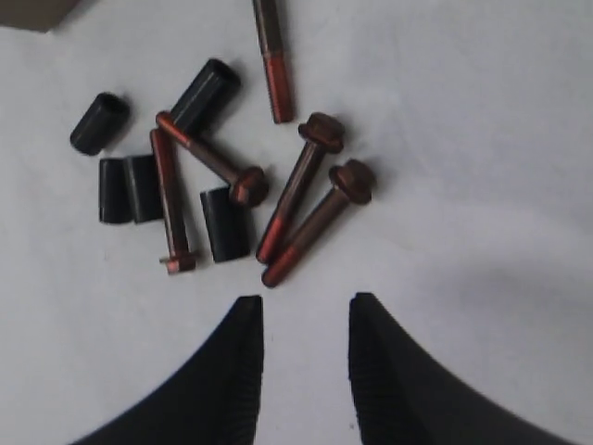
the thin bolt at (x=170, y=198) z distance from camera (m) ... 0.220
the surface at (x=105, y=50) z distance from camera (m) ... 0.243
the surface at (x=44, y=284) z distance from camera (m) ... 0.289
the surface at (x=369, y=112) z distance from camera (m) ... 0.179
